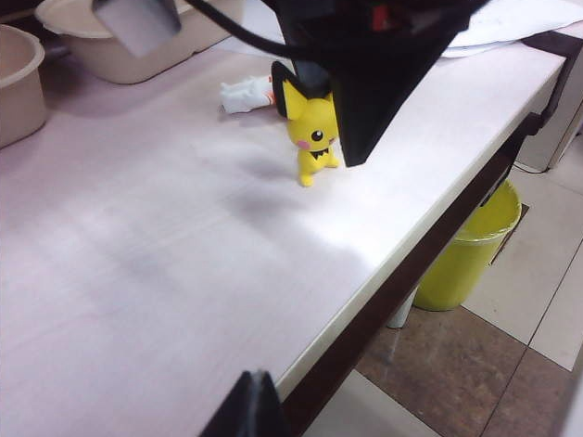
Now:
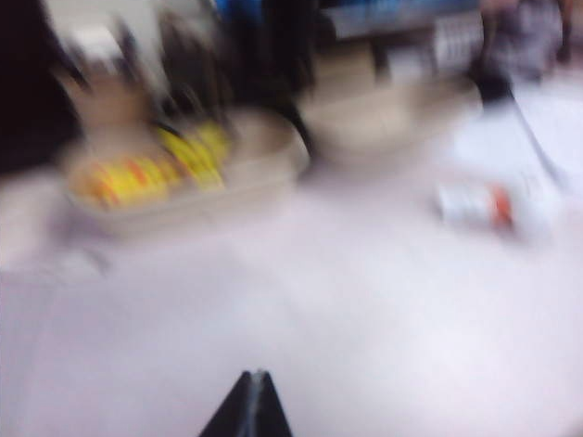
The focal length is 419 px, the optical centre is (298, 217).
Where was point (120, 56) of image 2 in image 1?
out of view
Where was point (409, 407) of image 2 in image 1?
[177, 318]
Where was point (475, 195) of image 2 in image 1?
[251, 80]
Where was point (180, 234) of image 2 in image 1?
out of view
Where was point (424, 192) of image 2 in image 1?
[207, 89]
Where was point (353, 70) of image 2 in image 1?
out of view
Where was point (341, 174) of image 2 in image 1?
[112, 86]
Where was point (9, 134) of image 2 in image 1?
out of view
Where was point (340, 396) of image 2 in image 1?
[99, 331]
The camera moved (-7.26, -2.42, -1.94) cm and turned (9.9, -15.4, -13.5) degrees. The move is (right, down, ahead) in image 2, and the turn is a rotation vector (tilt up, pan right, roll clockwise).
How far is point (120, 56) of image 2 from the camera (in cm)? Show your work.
In image 1: out of view, so can't triangulate
Depth by eye ≈ 38.3 cm
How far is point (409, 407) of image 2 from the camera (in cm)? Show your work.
In image 1: (177, 318)
Lens distortion: small
Without the rotation = (177, 318) rotated by (-9.9, 15.4, 13.5) degrees = (260, 373)
Parallax in x = 260 - 409 = -149 px
Pixels from centre = 260 - 298 = -38 px
Depth = (focal length × move right - pixels from centre × move ahead) / parallax = (419 × (-7.26) - (-38) × (-1.94)) / (-149) = (-3041.94 - 73.72) / (-149) = -3115.66 / (-149) = 20.9 cm
